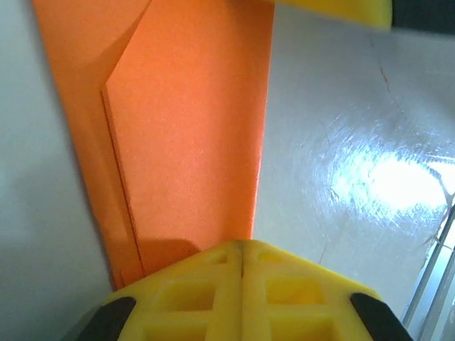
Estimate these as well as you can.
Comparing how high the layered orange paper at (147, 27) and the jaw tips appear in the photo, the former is higher.
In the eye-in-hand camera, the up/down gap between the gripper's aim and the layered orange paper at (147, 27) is 6 cm up.
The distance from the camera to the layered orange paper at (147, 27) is 7 cm.
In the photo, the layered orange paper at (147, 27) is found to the left of the gripper.
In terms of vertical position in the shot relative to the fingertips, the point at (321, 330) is further down.
